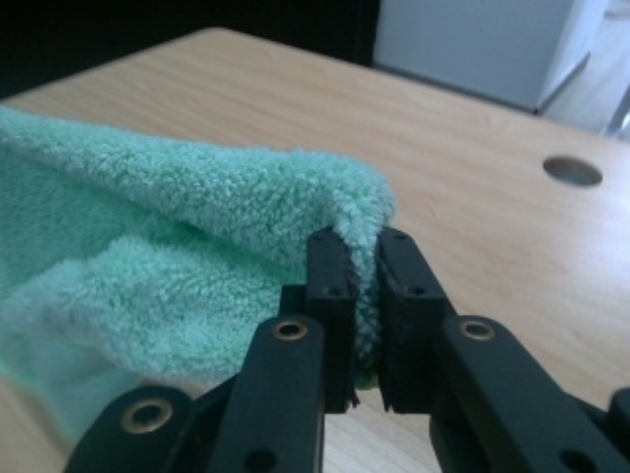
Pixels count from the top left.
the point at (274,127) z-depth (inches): 17.2
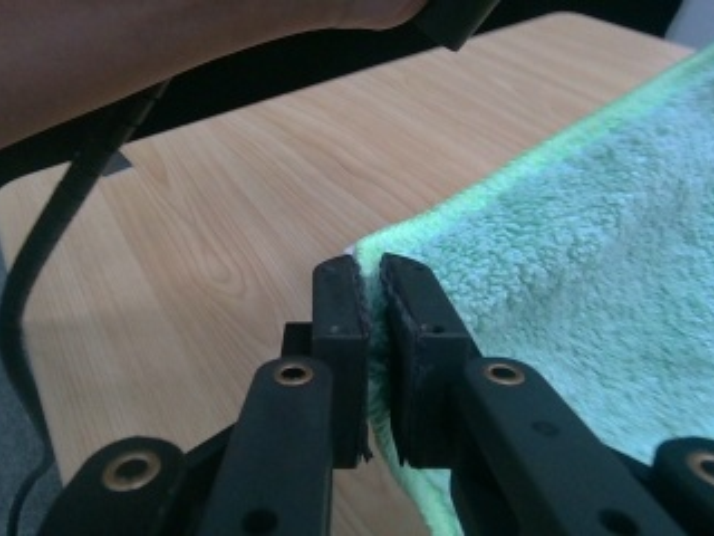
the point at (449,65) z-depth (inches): 17.8
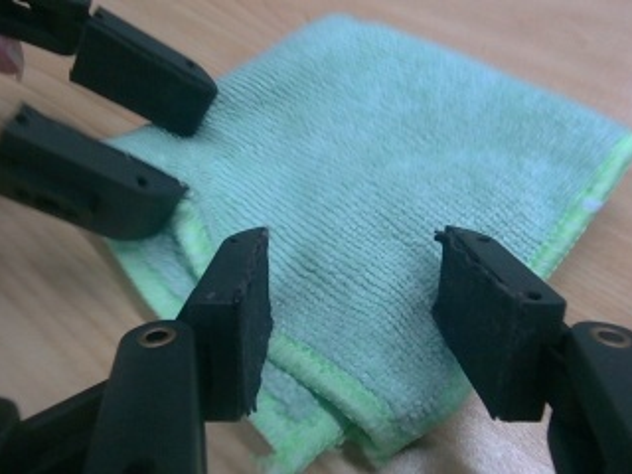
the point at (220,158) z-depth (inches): 5.1
